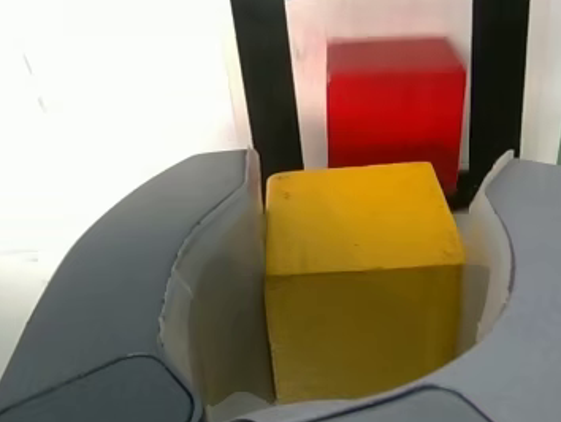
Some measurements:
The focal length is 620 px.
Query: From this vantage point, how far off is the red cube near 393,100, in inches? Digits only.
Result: 7.2
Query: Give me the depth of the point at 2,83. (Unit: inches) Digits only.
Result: 9.0
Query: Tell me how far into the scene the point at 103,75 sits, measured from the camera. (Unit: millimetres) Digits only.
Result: 225
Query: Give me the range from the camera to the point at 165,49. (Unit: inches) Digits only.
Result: 8.6
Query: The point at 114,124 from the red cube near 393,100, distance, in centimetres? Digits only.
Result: 10.9
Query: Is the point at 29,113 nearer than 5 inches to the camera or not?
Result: No
